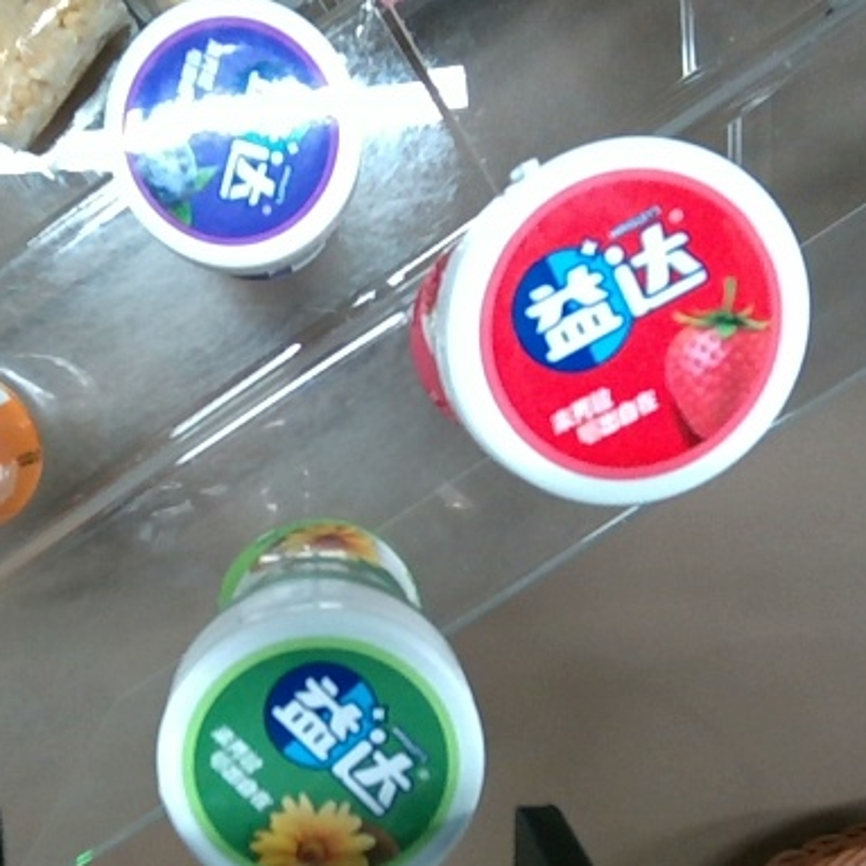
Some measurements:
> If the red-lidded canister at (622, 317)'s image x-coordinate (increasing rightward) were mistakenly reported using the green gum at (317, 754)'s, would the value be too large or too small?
too small
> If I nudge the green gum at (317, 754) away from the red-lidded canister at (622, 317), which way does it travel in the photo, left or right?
left
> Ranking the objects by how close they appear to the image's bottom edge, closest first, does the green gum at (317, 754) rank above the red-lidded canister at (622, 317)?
yes
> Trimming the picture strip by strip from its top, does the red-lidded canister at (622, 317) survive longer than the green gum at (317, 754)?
no
